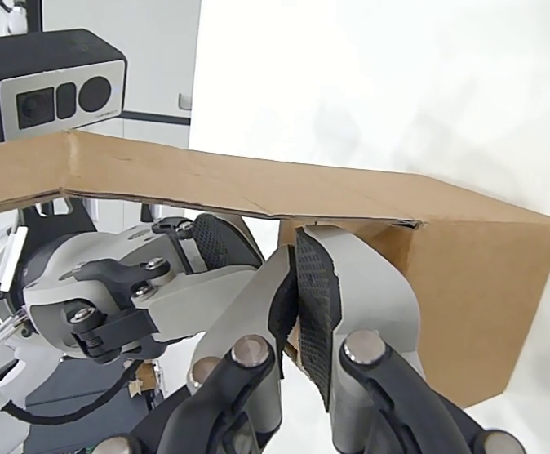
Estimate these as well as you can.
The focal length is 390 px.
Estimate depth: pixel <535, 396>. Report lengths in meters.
Looks like 0.14 m.

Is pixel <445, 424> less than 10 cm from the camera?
yes

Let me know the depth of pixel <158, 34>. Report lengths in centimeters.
Around 76 cm.

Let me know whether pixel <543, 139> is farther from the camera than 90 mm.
yes

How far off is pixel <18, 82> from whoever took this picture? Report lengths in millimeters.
About 174 mm from the camera.

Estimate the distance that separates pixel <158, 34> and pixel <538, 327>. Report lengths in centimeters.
Close to 80 cm.

